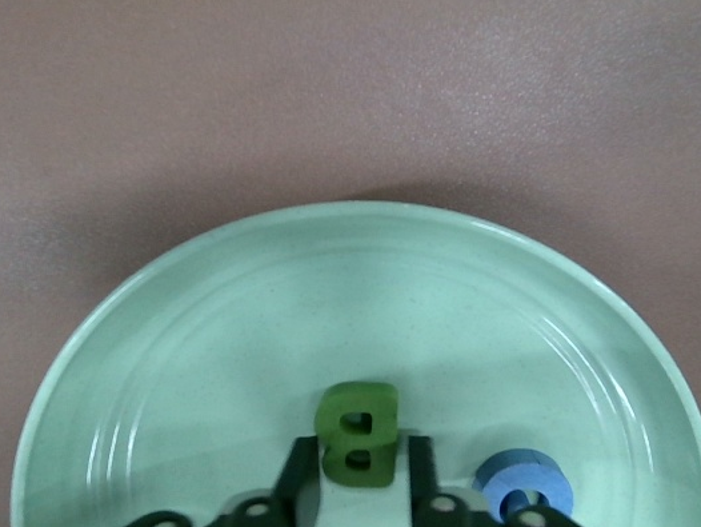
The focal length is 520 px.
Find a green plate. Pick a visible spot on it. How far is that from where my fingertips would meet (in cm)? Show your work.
Where the fingertips would meet: pixel (362, 464), depth: about 16.4 cm
Green plate: pixel (172, 404), depth: about 15.9 cm
Ahead = object depth - fingertip depth = 15.9 - 16.4 = -0.5 cm
Right of the fingertips: about -5.9 cm
Down from the fingertips: about -2.0 cm
Distance = sqrt(ahead^2 + right^2 + down^2) = sqrt((-0.5)^2 + (-5.9)^2 + (-2.0)^2) = 6.2 cm
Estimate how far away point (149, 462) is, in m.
0.16
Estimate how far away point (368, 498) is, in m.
0.17
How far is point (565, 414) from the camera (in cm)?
15.9
